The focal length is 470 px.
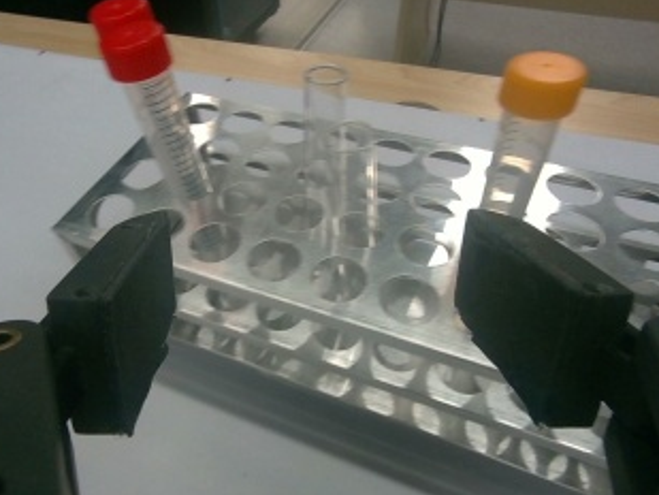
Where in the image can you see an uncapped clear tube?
[327, 129]

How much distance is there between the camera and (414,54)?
62.12 inches

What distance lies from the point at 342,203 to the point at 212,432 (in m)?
0.11

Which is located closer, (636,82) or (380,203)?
(380,203)

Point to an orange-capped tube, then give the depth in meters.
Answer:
[523,120], 0.139 meters

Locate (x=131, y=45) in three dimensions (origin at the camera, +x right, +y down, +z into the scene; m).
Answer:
(-0.059, -0.060, 0.132)

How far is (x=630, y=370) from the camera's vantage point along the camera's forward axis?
73 millimetres

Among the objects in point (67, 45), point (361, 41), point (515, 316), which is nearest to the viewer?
point (515, 316)

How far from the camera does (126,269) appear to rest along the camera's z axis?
0.245ft

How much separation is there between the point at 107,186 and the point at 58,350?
132 millimetres

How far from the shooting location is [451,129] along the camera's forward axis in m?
0.33

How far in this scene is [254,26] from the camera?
5.862ft

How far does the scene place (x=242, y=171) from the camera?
18.8cm

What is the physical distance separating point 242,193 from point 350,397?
91mm

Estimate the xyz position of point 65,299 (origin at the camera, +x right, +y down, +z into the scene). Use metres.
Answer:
(-0.040, 0.008, 0.066)

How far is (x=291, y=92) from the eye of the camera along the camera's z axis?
1.199 ft

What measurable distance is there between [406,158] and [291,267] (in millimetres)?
80

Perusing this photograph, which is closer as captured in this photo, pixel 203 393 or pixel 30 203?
pixel 203 393

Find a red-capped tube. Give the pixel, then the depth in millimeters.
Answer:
[152,109], 148 millimeters

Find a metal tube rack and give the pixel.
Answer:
(387, 344)

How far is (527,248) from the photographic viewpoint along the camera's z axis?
88mm
